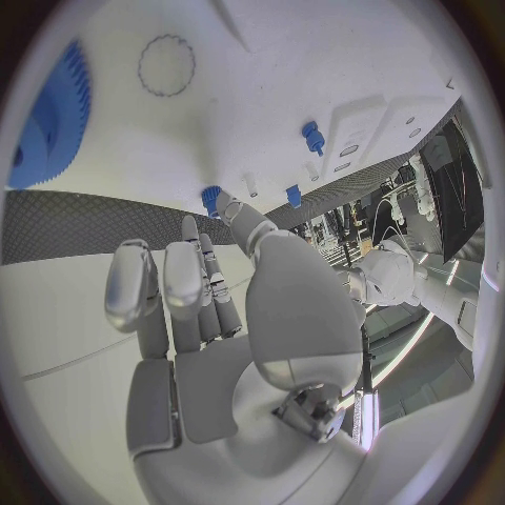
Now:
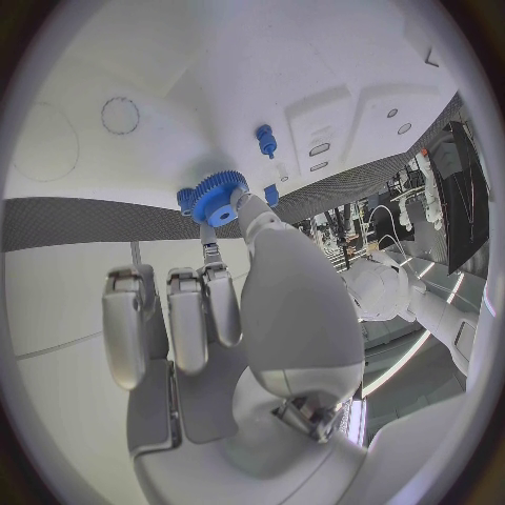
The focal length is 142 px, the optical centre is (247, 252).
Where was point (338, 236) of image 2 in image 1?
[338, 235]
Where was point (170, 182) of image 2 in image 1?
[202, 177]
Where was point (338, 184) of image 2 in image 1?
[348, 184]
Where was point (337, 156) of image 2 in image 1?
[359, 157]
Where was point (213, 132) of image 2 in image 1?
[266, 120]
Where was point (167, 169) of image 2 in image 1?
[202, 160]
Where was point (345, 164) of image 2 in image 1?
[361, 165]
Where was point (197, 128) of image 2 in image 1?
[252, 112]
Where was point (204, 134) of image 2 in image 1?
[257, 121]
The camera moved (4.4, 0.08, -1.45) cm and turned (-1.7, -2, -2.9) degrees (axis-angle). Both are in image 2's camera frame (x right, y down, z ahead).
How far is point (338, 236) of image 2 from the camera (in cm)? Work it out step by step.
Same point in image 1: (338, 235)
Lens distortion: too large to triangulate
Estimated depth ≈ 67.2 cm
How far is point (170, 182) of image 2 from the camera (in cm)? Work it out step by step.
Same point in image 1: (202, 177)
Lens distortion: too large to triangulate
Estimated depth ≈ 12.5 cm
